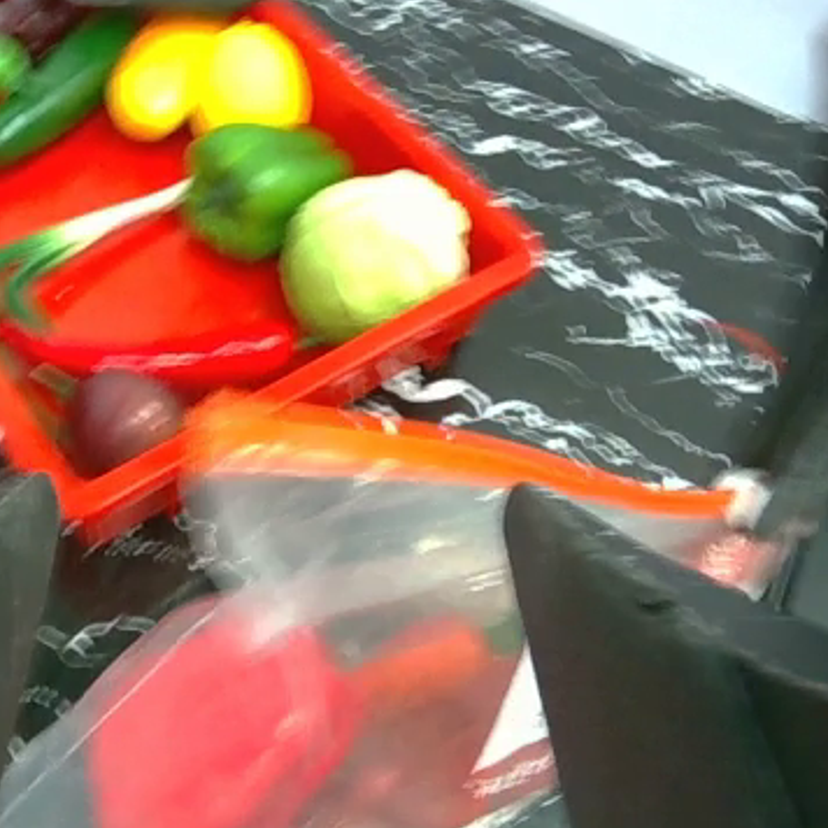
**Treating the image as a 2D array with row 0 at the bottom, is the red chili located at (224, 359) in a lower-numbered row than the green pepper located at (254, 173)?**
yes

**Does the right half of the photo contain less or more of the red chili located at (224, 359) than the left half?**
less

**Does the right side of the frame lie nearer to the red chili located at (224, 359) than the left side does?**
no

